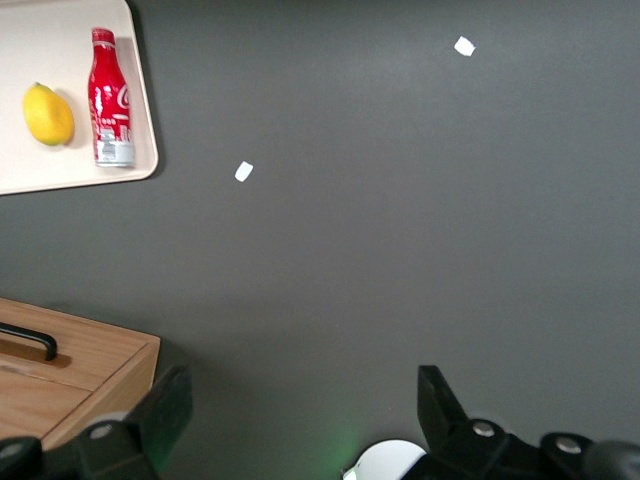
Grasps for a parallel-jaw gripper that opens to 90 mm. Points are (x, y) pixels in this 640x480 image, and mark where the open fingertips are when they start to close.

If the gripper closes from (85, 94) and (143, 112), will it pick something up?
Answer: Yes

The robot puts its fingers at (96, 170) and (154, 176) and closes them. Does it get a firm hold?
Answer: No

